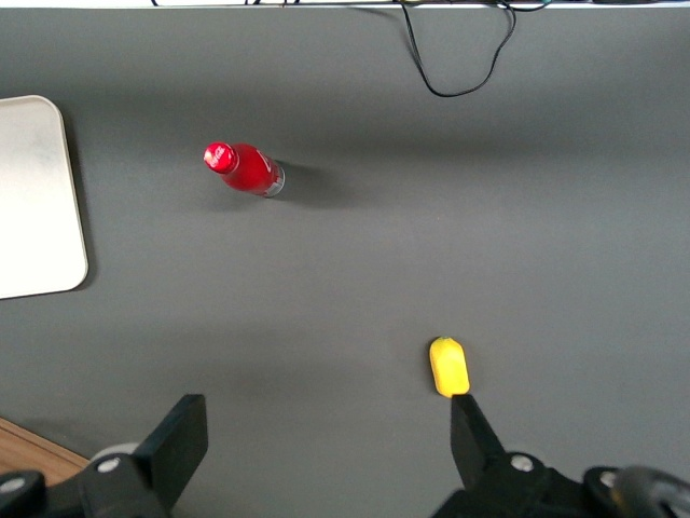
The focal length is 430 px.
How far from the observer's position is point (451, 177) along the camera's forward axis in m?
0.59

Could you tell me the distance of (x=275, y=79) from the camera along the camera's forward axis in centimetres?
58.3

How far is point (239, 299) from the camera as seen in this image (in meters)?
0.61

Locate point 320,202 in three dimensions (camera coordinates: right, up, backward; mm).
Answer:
(-43, 75, -599)

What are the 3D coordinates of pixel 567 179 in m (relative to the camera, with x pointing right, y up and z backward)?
(0.298, 0.105, -0.594)

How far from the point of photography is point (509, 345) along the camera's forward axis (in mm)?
618

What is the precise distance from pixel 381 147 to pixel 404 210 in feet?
0.31

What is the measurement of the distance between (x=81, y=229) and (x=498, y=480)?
0.66 m

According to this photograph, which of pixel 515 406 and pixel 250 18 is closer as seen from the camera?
pixel 250 18

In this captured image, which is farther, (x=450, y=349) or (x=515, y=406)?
(x=515, y=406)

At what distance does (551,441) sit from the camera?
63.5cm

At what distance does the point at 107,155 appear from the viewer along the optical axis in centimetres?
59.6

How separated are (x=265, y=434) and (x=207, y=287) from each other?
23.5cm

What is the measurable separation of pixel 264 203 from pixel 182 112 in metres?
0.17

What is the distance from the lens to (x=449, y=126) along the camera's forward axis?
587 mm

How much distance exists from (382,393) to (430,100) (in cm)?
42.0

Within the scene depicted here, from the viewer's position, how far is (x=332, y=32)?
576mm

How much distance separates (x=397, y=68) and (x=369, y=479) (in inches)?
23.33

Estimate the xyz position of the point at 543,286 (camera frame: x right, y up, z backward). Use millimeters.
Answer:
(273, -44, -609)

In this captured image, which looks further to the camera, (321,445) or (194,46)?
(321,445)

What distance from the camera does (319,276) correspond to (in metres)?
0.61
